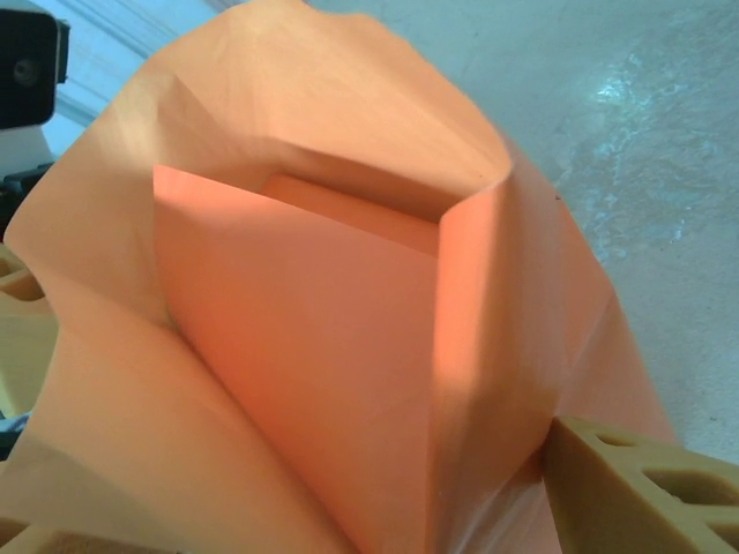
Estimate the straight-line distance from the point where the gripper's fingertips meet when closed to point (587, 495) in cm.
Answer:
4.1

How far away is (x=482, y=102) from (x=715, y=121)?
150mm

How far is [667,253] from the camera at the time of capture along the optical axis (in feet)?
0.698

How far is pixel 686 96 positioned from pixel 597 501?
24.0cm

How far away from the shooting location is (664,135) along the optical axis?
23.2 cm

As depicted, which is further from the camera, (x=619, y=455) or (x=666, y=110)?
(x=666, y=110)

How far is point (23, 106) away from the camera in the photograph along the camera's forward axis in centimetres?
16.3

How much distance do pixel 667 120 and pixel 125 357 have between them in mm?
268

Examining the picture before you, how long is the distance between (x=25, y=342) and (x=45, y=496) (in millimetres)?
76

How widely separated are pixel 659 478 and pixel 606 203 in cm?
20.1

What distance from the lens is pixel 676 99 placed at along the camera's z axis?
0.234 meters

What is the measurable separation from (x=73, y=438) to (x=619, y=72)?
307 mm

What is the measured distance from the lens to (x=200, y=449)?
0.075 metres

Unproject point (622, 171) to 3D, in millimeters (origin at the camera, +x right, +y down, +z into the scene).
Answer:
(137, -55, 241)

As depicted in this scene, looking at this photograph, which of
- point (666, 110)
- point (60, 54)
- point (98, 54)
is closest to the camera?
point (60, 54)

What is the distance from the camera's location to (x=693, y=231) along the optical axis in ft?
0.684

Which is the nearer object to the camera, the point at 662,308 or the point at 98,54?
the point at 662,308

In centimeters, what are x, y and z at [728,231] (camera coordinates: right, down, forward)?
(16.0, -1.9, 19.9)

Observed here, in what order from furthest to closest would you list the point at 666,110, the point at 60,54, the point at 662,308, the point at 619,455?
1. the point at 666,110
2. the point at 662,308
3. the point at 60,54
4. the point at 619,455

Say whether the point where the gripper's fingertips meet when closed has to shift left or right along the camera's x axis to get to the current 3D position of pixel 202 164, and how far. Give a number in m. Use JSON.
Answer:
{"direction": "left", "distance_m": 0.053}

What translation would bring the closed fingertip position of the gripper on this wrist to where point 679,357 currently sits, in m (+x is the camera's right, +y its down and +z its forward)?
(0.135, 0.002, 0.102)

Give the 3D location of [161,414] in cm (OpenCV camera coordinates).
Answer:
(-3.5, 2.4, 7.6)

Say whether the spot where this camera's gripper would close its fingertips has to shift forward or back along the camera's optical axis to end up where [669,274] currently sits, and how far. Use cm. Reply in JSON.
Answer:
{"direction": "forward", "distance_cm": 11.6}

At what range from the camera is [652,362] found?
20.2 cm

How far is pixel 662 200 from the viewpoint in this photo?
22.2 centimetres

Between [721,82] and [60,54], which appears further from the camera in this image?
[721,82]

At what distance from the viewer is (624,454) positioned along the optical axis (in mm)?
74
